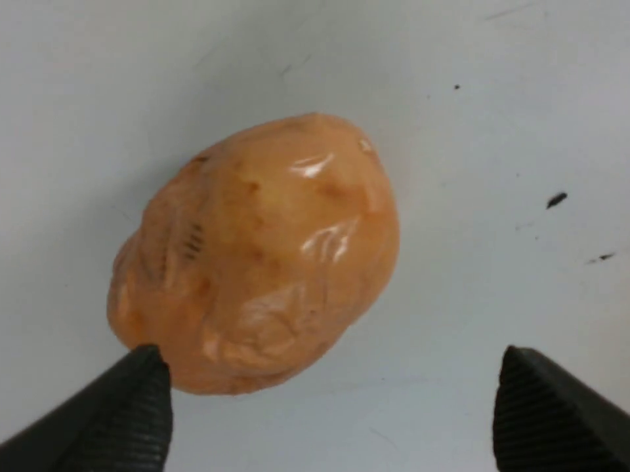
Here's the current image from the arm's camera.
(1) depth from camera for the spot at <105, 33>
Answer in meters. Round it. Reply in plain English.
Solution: In camera coordinates, the spot at <105, 33> has a depth of 0.21 meters.
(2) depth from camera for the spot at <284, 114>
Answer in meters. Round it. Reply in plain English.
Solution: In camera coordinates, the spot at <284, 114> has a depth of 0.20 meters.
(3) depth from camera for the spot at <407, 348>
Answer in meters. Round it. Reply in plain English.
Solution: In camera coordinates, the spot at <407, 348> has a depth of 0.21 meters.
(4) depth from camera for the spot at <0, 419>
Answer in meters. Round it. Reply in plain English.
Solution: In camera coordinates, the spot at <0, 419> has a depth of 0.28 meters.
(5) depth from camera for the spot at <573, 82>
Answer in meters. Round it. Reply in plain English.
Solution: In camera coordinates, the spot at <573, 82> has a depth of 0.17 meters.
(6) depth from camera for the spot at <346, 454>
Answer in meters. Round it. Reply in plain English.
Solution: In camera coordinates, the spot at <346, 454> has a depth of 0.23 meters.
